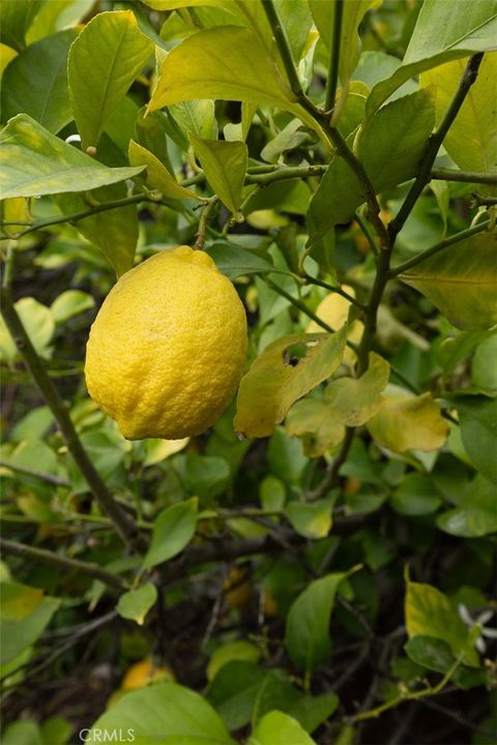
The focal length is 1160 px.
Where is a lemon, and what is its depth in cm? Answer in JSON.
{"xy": [168, 346], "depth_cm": 54.0}
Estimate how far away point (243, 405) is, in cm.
60.9
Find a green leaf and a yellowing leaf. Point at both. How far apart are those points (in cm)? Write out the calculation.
Green leaf: at (378, 159), depth ≈ 53.9 cm
Yellowing leaf: at (104, 69), depth ≈ 55.8 cm
Gap across the image ≈ 13.8 cm
Depth gap = 55.8 - 53.9 = 1.9 cm
Total distance = √(gap across the image² + depth gap²) = √(13.8² + 1.9²) = 13.9 cm
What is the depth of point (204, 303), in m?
0.548
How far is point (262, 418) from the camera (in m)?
0.606
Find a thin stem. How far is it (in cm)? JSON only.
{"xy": [436, 144], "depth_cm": 54.3}
